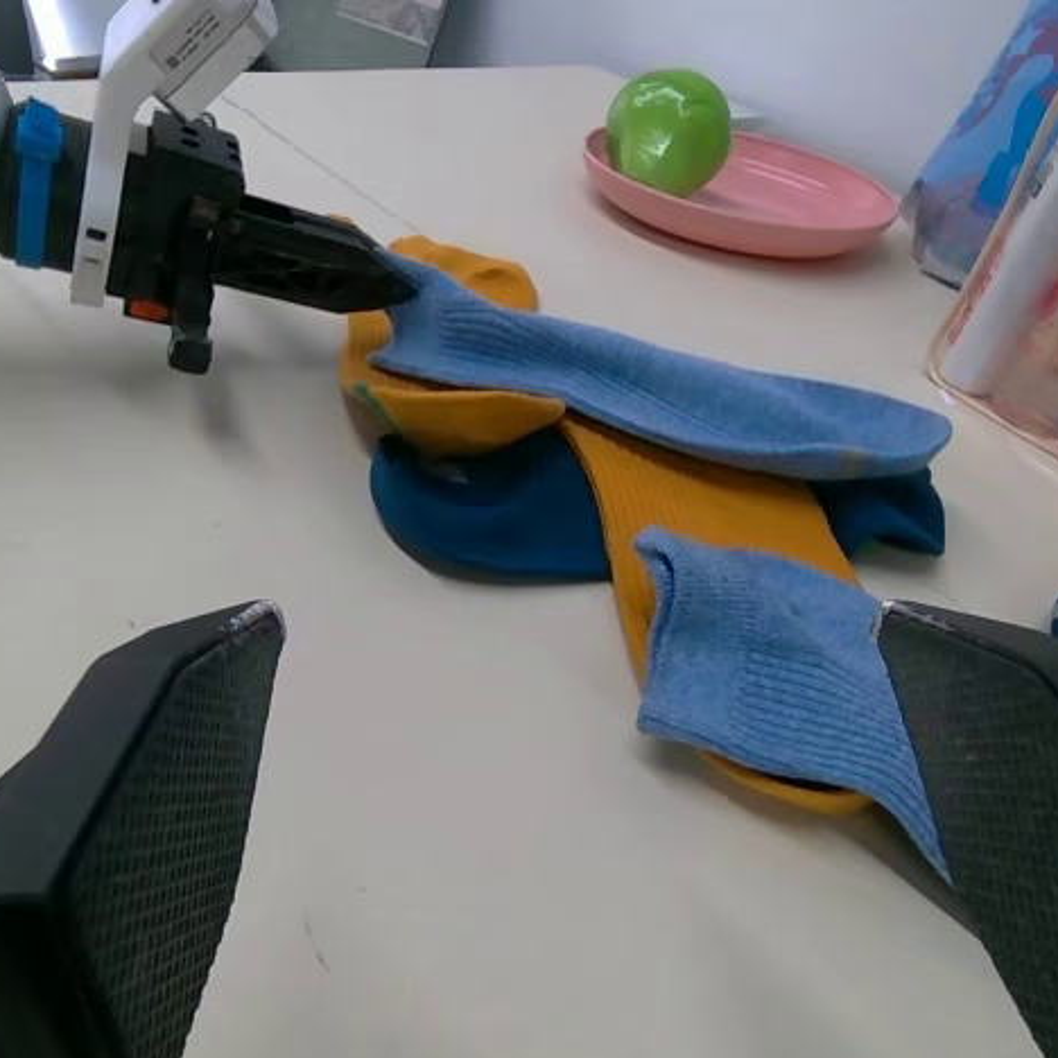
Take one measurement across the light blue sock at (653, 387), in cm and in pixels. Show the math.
Physical span ~ 20.1 cm
Edge pixels: (390, 312), (924, 466)
Apparent span = sqrt((924 - 390)**2 + (466 - 312)**2) = 556 px
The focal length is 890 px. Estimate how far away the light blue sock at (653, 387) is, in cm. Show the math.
Depth = focal length * physical span / apparent span = 890 * 20.1 / 556 = 32.2 cm
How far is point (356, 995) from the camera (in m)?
0.16
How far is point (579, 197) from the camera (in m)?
0.55
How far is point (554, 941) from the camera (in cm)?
17.7
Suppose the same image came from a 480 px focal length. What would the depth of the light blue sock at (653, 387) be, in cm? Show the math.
Depth = focal length * physical span / apparent span = 480 * 20.1 / 556 = 17.4 cm
